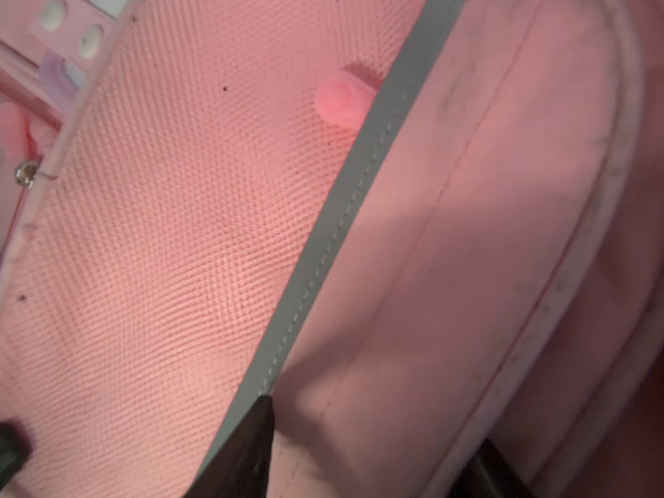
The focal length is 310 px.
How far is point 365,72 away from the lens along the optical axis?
91 mm

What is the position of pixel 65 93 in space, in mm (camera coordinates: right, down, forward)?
(-117, -64, 142)

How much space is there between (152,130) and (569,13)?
11.9 centimetres

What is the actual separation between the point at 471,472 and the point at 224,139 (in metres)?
0.110

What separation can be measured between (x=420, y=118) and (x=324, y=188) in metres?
0.033

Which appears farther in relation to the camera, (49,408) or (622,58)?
(49,408)

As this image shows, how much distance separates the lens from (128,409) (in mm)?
114

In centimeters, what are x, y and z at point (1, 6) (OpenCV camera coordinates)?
(-15.9, -10.9, 15.6)

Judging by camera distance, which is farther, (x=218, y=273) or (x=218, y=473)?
(x=218, y=273)

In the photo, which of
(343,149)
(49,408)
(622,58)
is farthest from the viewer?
(49,408)

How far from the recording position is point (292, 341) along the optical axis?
0.094 meters

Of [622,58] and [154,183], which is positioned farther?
[154,183]

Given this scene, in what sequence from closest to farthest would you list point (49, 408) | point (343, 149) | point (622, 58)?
point (622, 58) → point (343, 149) → point (49, 408)

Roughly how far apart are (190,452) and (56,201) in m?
0.092

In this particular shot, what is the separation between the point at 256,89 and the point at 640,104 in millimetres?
97

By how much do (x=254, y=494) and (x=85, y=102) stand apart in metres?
0.124

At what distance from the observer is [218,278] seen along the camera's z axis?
0.344ft

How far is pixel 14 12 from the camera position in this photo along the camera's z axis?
0.154 meters

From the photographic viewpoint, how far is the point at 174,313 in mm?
109

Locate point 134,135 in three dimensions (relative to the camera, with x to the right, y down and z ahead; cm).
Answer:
(-6.5, -3.5, 10.6)

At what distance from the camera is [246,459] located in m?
0.075

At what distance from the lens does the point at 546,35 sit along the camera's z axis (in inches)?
2.67

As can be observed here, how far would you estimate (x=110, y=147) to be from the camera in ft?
0.351
